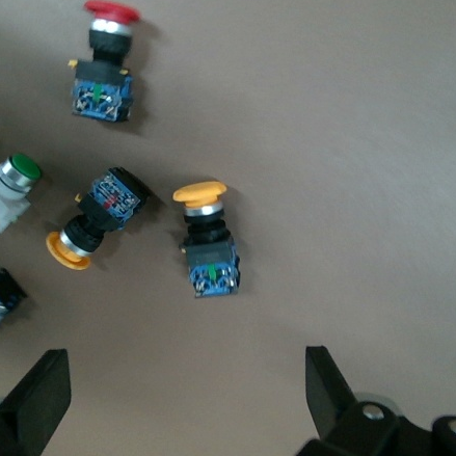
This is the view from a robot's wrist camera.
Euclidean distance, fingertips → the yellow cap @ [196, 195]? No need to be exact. 0.13 metres
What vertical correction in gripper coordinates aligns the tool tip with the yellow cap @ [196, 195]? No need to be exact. 0.05 metres up
